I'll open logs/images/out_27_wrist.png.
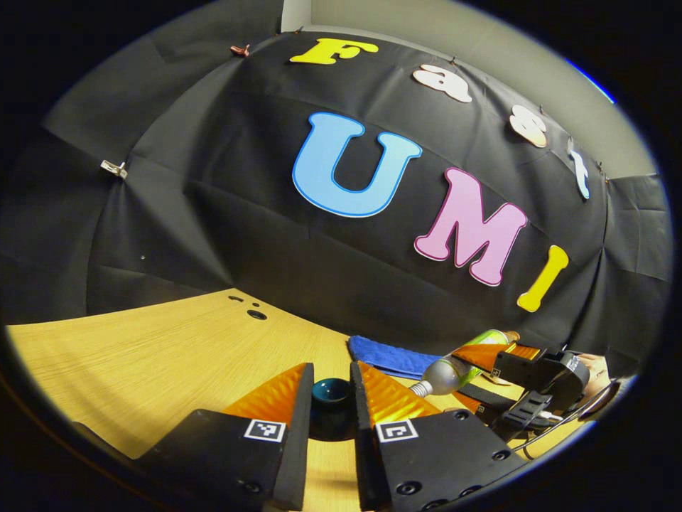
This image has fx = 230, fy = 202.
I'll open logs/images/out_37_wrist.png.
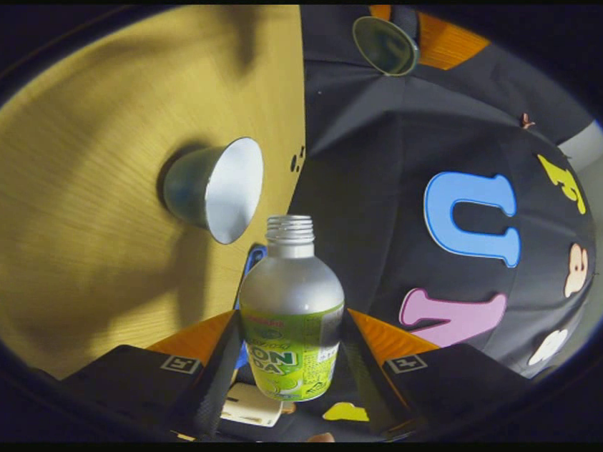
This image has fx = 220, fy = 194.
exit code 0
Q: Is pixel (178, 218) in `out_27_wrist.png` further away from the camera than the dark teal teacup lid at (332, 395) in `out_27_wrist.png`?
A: Yes
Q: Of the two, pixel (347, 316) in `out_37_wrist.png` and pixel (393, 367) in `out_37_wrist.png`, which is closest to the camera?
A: pixel (393, 367) in `out_37_wrist.png`
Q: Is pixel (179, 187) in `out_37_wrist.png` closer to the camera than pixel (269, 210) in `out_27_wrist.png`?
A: Yes
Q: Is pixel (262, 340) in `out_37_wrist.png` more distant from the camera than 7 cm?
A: Yes
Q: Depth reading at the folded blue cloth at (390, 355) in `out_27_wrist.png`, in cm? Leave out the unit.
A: 53.1
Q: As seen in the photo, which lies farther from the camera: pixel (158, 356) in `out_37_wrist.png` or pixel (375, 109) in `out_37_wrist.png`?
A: pixel (375, 109) in `out_37_wrist.png`
